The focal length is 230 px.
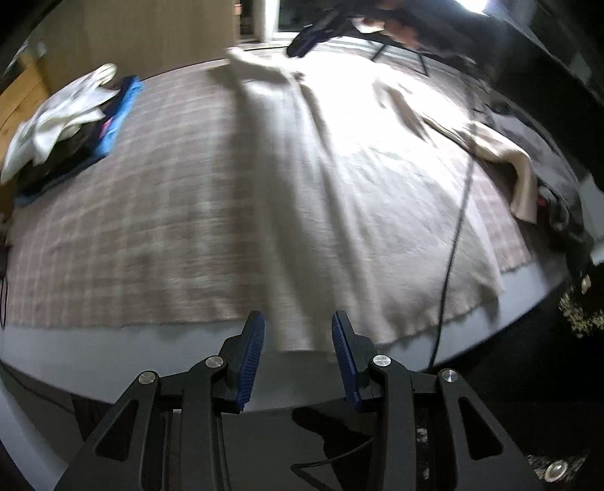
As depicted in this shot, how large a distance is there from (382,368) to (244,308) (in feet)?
0.545

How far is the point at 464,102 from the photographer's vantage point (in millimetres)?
499

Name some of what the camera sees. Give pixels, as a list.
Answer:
- big checked blanket (132, 226)
- big cream knit sweater (358, 196)
- thin black cable (449, 267)

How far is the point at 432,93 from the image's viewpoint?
18.66 inches

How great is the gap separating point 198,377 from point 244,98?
449 millimetres

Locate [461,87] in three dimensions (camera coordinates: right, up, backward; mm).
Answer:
(636, 657, -561)

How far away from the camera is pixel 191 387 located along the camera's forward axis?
2.36 inches

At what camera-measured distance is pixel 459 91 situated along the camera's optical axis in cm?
53.5

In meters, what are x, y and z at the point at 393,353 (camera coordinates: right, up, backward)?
(0.096, -0.101, -0.210)

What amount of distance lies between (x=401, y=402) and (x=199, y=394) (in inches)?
2.43

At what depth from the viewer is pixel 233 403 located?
6.2 centimetres

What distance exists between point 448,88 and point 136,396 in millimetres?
964

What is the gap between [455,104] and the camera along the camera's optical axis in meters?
0.473

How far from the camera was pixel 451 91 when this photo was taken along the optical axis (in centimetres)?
51.7

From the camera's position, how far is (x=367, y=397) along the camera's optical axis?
0.064 meters
